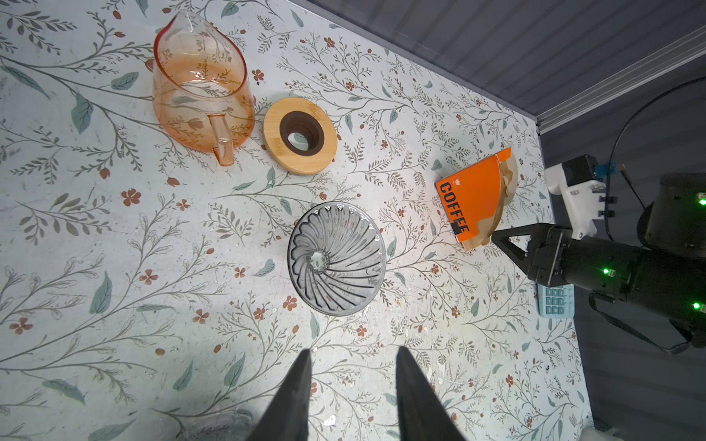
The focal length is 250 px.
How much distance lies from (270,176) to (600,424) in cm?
85.0

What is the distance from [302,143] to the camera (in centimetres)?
35.3

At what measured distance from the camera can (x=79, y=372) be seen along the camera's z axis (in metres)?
0.215

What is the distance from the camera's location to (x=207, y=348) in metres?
0.259

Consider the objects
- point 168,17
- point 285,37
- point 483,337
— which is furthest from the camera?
point 483,337

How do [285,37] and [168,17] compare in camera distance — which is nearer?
[168,17]

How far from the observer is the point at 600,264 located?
0.880 ft

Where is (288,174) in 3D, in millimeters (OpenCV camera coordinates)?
(-88, -59, 338)

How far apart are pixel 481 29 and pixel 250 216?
1.801ft

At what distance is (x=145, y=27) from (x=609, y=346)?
100.2cm

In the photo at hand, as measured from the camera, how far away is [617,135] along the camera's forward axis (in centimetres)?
60.2

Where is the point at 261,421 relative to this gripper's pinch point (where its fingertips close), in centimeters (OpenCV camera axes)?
(-2.3, -0.3, -3.1)

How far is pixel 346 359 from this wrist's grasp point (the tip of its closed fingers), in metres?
0.255

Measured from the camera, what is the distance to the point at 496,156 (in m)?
0.365

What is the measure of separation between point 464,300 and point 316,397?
284 mm

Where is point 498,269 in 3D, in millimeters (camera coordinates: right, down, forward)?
(286, 90, 490)

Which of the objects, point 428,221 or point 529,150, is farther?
point 529,150

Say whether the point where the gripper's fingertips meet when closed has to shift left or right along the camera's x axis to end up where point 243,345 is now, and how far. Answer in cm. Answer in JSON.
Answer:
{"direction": "left", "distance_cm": 12.1}

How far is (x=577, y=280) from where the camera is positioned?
0.288m

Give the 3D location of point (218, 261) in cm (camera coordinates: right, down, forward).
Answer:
(-15.1, 4.3, 27.9)

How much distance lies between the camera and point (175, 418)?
0.237 m

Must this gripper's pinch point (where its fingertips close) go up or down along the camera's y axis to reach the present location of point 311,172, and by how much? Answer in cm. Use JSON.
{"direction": "up", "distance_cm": 11.1}

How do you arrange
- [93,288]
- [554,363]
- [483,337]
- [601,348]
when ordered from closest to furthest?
[93,288], [483,337], [554,363], [601,348]

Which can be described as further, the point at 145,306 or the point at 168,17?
the point at 168,17

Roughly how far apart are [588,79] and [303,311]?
82.9 centimetres

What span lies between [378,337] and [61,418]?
311 millimetres

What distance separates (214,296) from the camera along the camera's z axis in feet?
0.888
